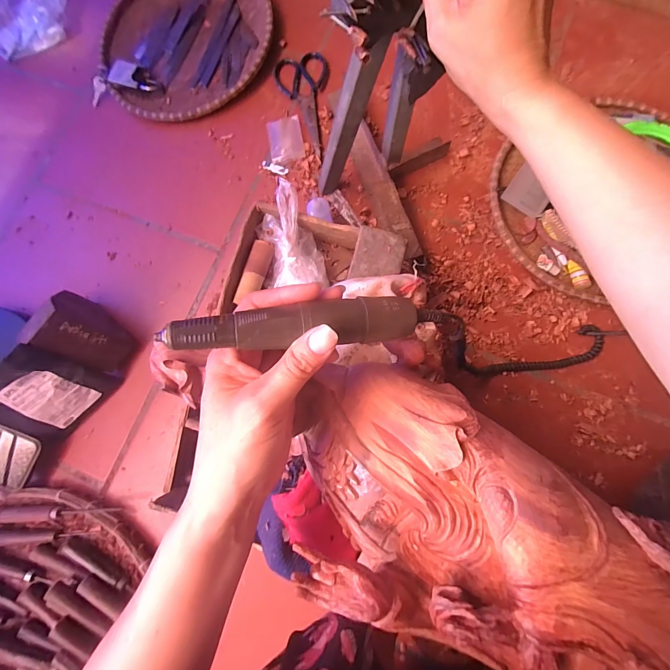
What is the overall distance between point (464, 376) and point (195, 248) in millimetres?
481

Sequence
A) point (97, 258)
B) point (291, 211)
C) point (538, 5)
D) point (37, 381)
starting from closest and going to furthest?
point (538, 5), point (291, 211), point (37, 381), point (97, 258)

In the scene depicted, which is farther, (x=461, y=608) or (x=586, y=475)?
(x=586, y=475)

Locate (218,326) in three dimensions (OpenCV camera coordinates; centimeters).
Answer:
(-6.3, -0.6, 18.6)

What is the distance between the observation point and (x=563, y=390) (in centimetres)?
49.0

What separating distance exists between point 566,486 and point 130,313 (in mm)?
614

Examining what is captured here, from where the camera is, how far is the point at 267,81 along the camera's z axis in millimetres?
596

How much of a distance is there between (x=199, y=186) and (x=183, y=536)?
558mm

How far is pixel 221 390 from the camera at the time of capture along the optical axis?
0.644 ft

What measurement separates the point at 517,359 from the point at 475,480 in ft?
1.121

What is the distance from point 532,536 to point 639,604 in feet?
0.258

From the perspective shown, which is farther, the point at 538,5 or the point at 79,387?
the point at 79,387

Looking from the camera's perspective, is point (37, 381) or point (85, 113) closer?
point (37, 381)

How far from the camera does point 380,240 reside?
412 millimetres

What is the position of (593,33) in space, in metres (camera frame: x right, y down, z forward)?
(0.441, -0.516, 0.536)

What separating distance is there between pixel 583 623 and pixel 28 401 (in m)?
0.643

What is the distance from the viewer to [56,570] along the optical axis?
1.687ft

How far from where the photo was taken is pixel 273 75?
59.5 centimetres

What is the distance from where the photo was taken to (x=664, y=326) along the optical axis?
16.0 cm

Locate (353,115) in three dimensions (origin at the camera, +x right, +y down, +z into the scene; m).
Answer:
(0.023, -0.266, 0.395)

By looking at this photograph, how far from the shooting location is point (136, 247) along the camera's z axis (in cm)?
59.4

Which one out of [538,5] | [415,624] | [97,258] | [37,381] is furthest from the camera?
[97,258]

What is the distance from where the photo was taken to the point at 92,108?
62.1cm
